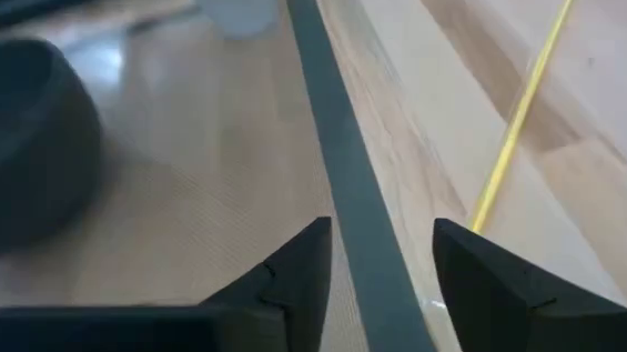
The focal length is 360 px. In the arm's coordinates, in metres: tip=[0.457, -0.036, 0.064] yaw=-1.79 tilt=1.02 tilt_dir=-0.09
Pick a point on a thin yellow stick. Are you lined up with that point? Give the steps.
Thin yellow stick: at (487, 197)
Going straight down, the gripper lands at: (406, 303)
Error right in the picture ≈ 0.047 m
Error up in the picture ≈ 0.050 m
Picture right, in the arm's axes = (cos(yaw), sin(yaw)) = (cos(-1.79), sin(-1.79)) = (-0.217, -0.976)
Picture up, in the arm's axes = (-sin(yaw), cos(yaw)) = (0.976, -0.217)
Move = error right * picture right + error up * picture up = 0.047 * (-0.217, -0.976) + 0.050 * (0.976, -0.217) = (0.039, -0.057) m
Goal = tip + move = (0.457, -0.036) + (0.039, -0.057) = (0.496, -0.093) m
Distance to move = sqrt(0.039^2 + (-0.057)^2) = 0.069 m
Lined up (within 0.02 m)? 0.069 >= 0.02, so no
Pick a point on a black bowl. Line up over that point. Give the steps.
Black bowl: at (46, 119)
Going straight down, the gripper lands at: (406, 303)
Error right in the picture ≈ -0.169 m
Error up in the picture ≈ 0.079 m
Picture right, in the arm's axes = (cos(yaw), sin(yaw)) = (cos(-1.79), sin(-1.79)) = (-0.217, -0.976)
Picture up, in the arm's axes = (-sin(yaw), cos(yaw)) = (0.976, -0.217)
Move = error right * picture right + error up * picture up = -0.169 * (-0.217, -0.976) + 0.079 * (0.976, -0.217) = (0.114, 0.148) m
Goal = tip + move = (0.457, -0.036) + (0.114, 0.148) = (0.571, 0.112) m
Distance to move = sqrt(0.114^2 + 0.148^2) = 0.187 m
Lined up to begin with (within 0.02 m)? 0.187 >= 0.02, so no
